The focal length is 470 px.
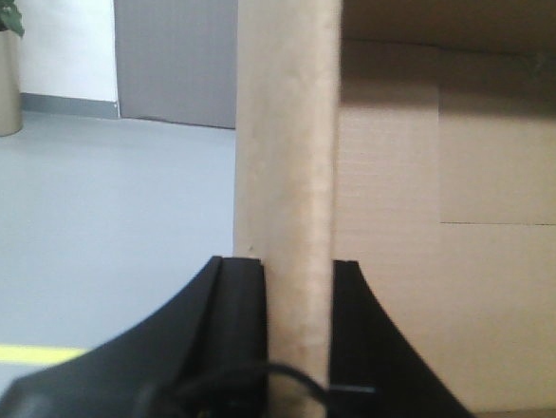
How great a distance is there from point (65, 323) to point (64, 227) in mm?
610

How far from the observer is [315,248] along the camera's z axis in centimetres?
9.4

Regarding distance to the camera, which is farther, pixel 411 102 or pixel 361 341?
pixel 411 102

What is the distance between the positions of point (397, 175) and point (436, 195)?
35 mm

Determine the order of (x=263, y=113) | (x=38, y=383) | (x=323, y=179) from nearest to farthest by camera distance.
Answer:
(x=38, y=383)
(x=323, y=179)
(x=263, y=113)

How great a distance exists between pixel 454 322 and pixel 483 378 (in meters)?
0.043

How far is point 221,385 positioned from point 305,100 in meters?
0.062

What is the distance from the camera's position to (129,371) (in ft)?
0.230

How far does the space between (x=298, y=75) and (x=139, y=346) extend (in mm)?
69

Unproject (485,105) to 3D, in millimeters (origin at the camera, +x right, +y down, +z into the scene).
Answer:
(155, -77, 352)

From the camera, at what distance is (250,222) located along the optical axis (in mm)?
154

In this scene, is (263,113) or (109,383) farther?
(263,113)

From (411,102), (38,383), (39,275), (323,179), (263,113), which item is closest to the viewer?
(38,383)

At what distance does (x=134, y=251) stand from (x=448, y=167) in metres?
1.716

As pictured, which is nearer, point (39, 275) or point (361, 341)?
point (361, 341)

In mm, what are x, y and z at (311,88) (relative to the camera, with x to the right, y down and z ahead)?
(7, -27, 104)

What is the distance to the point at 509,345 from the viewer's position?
34.9cm

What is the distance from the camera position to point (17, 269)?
5.574ft

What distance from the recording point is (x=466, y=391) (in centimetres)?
33.9

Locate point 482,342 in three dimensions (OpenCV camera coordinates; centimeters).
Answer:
(14.6, 9.5, 34.6)

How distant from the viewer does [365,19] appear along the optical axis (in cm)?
29.6

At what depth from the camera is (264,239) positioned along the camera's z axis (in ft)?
0.399

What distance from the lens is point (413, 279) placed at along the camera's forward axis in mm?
342
